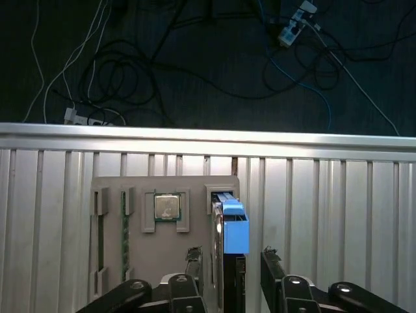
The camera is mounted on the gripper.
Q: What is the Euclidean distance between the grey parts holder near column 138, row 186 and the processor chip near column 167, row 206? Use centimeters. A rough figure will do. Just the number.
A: 5
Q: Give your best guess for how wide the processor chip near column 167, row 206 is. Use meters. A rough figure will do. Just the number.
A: 0.03
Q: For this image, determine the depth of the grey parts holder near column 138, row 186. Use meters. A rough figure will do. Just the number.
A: 0.36
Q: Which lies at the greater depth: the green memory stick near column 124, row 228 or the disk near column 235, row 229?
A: green memory stick
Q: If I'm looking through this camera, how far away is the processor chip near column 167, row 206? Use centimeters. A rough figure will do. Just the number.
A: 35
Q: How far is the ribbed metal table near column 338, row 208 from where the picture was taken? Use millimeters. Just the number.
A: 371
